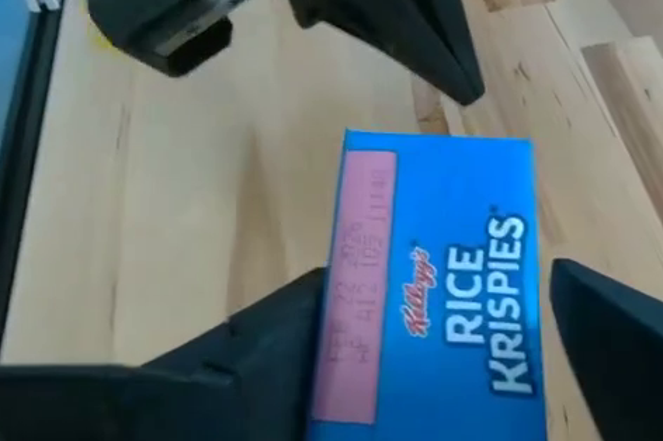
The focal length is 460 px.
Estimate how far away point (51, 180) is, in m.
0.244
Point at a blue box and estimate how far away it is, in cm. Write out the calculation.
Pixel: (429, 372)
Endpoints: (326, 292), (538, 292)
Size in pixels = 538 - 326 = 212 px
Real size ≈ 4.3 cm
Depth = focal length · real size / size in pixels = 460 · 4.3 / 212 = 9.3 cm
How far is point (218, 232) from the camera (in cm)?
22.7
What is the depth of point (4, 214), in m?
0.235
